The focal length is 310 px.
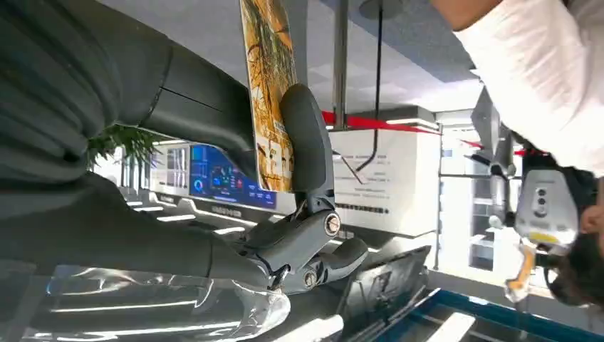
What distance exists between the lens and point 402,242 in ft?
17.364

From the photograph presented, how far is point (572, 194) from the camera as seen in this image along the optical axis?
1361mm

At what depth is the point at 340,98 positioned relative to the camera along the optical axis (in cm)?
150.0

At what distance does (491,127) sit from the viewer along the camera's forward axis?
308.3cm

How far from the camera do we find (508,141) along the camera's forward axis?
1.700 m

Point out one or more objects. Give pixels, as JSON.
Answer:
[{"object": "yellow printed card", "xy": [269, 93]}]
